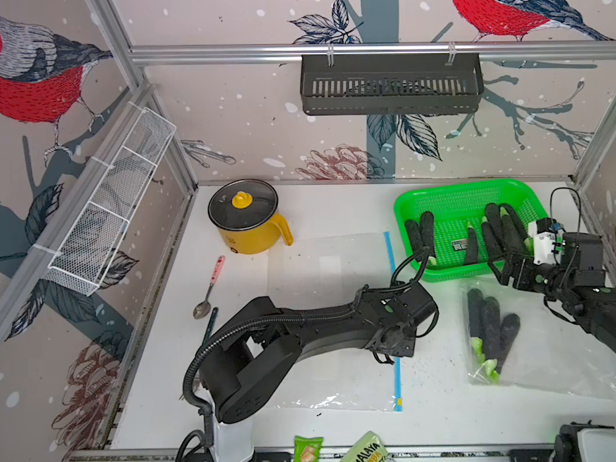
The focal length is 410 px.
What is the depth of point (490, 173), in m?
1.260
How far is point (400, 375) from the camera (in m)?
0.867
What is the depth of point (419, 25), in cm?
92.9
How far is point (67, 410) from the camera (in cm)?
77.1
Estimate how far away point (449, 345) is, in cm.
91.0
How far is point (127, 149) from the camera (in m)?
0.853
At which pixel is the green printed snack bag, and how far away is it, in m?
(367, 461), 0.751 m
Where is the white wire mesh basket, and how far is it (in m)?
(92, 237), 0.828 m
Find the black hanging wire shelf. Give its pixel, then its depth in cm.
(361, 85), 108.3 cm
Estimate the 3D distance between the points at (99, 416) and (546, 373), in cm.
93.5
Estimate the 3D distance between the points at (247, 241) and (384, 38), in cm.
59.6
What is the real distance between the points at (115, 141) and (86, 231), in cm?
19.3
